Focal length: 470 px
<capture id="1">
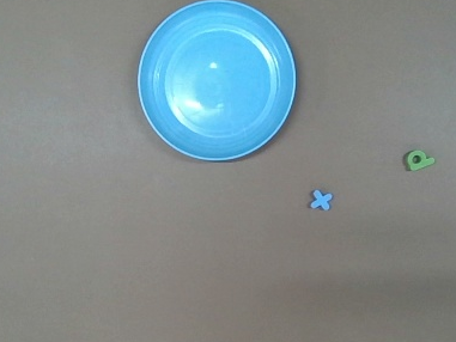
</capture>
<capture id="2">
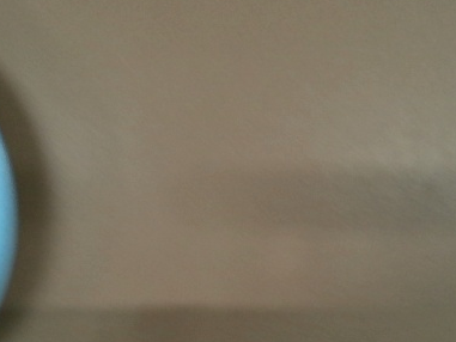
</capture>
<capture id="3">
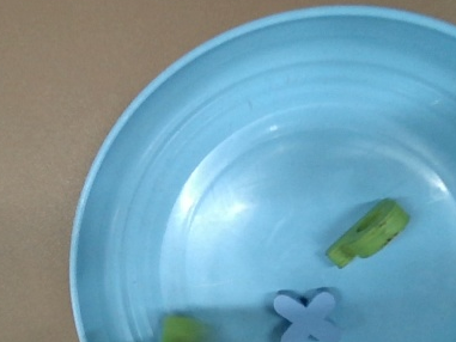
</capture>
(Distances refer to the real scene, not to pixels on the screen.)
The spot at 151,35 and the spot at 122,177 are 6 cm apart.
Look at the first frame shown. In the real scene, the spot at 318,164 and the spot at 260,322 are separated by 23 cm, point to point.
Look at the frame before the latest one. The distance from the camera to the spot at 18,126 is 23 cm.
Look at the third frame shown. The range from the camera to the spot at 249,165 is 19 cm.
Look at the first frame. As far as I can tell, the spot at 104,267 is 63 cm from the camera.
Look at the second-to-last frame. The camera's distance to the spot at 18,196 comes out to 23 cm.
